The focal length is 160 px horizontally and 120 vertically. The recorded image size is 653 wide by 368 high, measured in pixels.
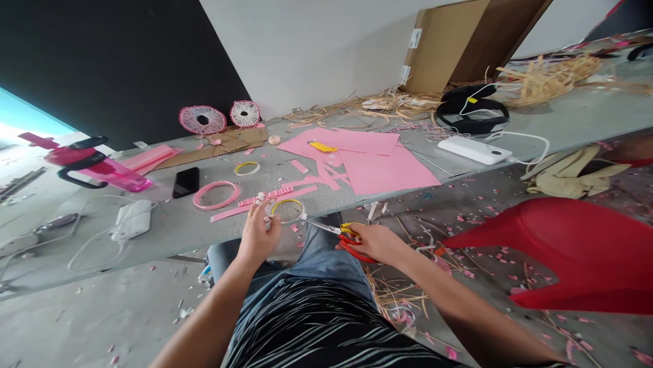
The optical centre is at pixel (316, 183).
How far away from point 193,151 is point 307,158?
1.849ft

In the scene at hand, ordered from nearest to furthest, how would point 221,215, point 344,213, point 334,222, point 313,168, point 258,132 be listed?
1. point 221,215
2. point 313,168
3. point 334,222
4. point 258,132
5. point 344,213

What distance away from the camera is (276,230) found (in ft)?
0.976

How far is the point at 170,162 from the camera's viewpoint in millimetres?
701

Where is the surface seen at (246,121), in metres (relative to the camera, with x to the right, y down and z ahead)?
(-0.356, -0.418, 0.822)

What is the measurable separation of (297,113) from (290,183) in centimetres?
65.5

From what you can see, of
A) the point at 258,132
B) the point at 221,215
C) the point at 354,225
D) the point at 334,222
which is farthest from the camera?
the point at 258,132

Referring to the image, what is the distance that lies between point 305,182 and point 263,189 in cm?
12.9

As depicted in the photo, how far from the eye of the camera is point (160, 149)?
2.597 ft

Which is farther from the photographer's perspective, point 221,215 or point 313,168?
point 313,168

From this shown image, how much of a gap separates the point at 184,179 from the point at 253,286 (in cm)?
53.5

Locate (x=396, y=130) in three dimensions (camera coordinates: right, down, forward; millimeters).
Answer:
(305, -265, 613)

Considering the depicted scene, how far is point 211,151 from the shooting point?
2.342 feet

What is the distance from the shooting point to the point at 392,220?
3.894 feet

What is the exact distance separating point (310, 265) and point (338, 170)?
0.392 m

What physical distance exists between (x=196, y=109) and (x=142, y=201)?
1.959 ft

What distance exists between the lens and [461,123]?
1.726 ft

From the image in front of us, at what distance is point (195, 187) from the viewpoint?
1.774 ft

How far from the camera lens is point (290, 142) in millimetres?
663

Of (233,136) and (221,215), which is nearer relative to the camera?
(221,215)

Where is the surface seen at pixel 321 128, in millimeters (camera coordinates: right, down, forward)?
(27, -325, 724)

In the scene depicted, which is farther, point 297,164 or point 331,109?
point 331,109

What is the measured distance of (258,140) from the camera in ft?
2.375
